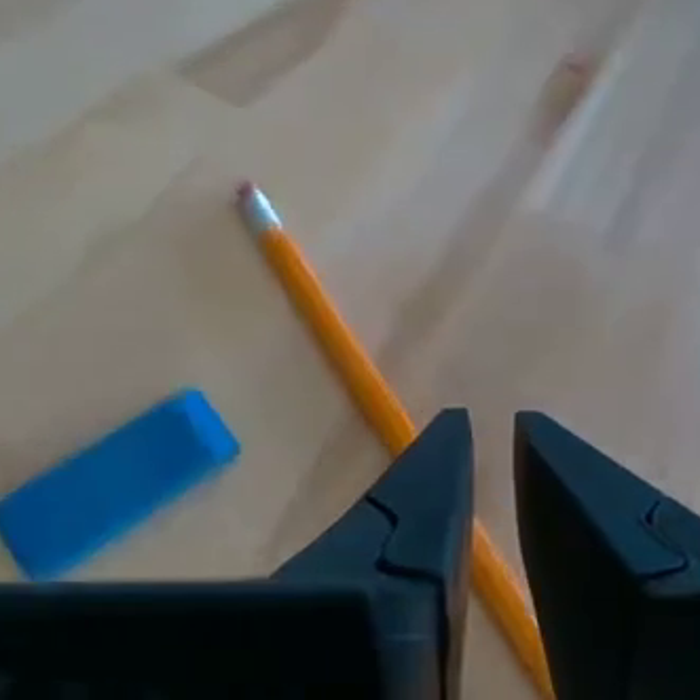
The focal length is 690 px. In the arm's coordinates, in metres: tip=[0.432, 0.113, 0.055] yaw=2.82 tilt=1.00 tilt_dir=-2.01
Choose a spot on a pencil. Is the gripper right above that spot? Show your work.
Pencil: at (495, 582)
Where the gripper would land: (434, 551)
Offset right in the picture ≈ 0.015 m
Offset up in the picture ≈ -0.006 m
Picture right, in the arm's axes = (cos(yaw), sin(yaw)) = (cos(2.82), sin(2.82)) = (-0.949, 0.316)
Picture up, in the arm's axes = (-sin(yaw), cos(yaw)) = (-0.316, -0.949)
Move = offset right * picture right + offset up * picture up = 0.015 * (-0.949, 0.316) + (-0.006) * (-0.316, -0.949) = (-0.012, 0.010) m
New position = tip + move = (0.432, 0.113) + (-0.012, 0.010) = (0.420, 0.123) m
Distance to move = sqrt((-0.012)^2 + 0.010^2) = 0.016 m
Lined up (within 0.02 m)? 0.016 < 0.02, so yes
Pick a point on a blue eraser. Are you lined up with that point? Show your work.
Blue eraser: at (58, 519)
Where the gripper would land: (434, 551)
Offset right in the picture ≈ -0.080 m
Offset up in the picture ≈ 0.000 m
Picture right, in the arm's axes = (cos(yaw), sin(yaw)) = (cos(2.82), sin(2.82)) = (-0.949, 0.316)
Picture up, in the arm's axes = (-sin(yaw), cos(yaw)) = (-0.316, -0.949)
Move = offset right * picture right + offset up * picture up = -0.080 * (-0.949, 0.316) + 0.000 * (-0.316, -0.949) = (0.076, -0.025) m
New position = tip + move = (0.432, 0.113) + (0.076, -0.025) = (0.508, 0.088) m
Distance to move = sqrt(0.076^2 + (-0.025)^2) = 0.080 m
Lined up (within 0.02 m)? 0.080 >= 0.02, so no
